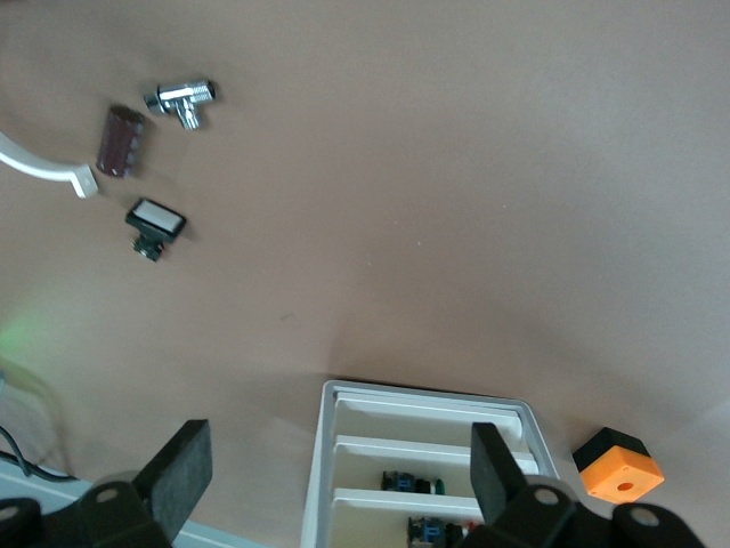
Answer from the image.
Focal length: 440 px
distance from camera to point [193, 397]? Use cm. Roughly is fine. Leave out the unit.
62
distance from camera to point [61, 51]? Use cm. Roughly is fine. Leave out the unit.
38
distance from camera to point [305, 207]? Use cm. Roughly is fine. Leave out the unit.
46
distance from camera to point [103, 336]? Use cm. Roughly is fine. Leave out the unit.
56
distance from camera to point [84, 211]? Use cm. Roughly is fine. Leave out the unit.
46
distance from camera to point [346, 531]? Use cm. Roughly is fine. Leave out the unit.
48
